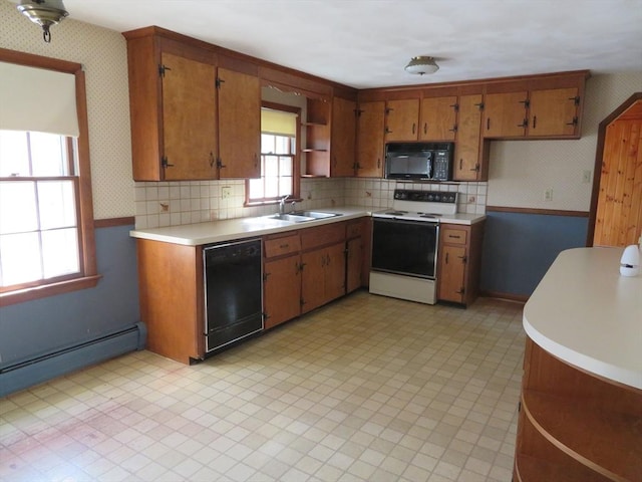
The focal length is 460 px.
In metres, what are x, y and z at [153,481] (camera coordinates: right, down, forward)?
(-0.72, 1.04, 1.97)

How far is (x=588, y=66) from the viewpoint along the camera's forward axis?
3748 mm

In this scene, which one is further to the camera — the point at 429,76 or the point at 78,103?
the point at 429,76

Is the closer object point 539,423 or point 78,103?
point 539,423

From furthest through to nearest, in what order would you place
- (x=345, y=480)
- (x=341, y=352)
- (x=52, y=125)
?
(x=341, y=352), (x=52, y=125), (x=345, y=480)

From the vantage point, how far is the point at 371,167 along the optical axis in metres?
5.10

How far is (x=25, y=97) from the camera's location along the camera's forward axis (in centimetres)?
255

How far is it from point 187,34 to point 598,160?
3.66m

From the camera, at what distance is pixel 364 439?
7.59 ft

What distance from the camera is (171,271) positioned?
310cm

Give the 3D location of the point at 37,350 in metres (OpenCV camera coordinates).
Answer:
(-1.72, 0.67, 2.77)

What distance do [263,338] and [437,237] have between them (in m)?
1.96

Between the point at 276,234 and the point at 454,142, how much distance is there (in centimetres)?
217

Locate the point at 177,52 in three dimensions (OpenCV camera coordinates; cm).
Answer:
(-96, -126, 304)

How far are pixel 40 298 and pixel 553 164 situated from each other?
4393mm

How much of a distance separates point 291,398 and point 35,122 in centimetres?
217

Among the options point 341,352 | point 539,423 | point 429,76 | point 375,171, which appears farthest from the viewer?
point 375,171

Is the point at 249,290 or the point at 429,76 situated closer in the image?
the point at 249,290

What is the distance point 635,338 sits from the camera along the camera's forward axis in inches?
54.6

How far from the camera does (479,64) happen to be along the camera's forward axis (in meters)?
3.70

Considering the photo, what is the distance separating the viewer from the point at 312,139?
487 centimetres

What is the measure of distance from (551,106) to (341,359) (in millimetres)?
2920

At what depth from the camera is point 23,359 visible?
269 centimetres
